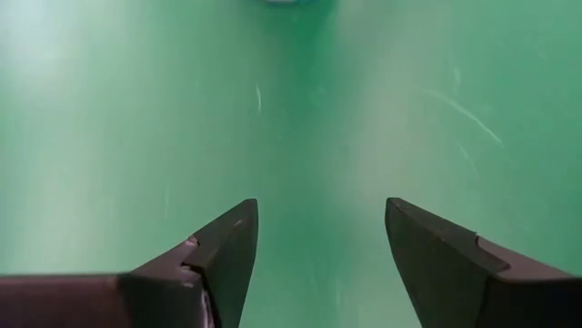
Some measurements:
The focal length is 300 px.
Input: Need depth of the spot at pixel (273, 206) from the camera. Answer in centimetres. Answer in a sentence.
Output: The spot at pixel (273, 206) sits 17.8 cm from the camera.
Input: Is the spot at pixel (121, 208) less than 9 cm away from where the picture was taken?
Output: No
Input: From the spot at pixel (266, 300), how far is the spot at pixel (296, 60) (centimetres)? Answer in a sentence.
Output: Going straight from the spot at pixel (266, 300) to the spot at pixel (296, 60) covers 14.7 cm.
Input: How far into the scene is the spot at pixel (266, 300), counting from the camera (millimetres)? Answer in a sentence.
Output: Measured from the camera, the spot at pixel (266, 300) is 170 mm away.
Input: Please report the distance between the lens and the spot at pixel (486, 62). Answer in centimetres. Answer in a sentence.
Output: The spot at pixel (486, 62) is at a depth of 18.2 cm.
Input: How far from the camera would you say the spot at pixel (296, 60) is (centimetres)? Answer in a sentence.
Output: The spot at pixel (296, 60) appears at a camera distance of 19.0 cm.
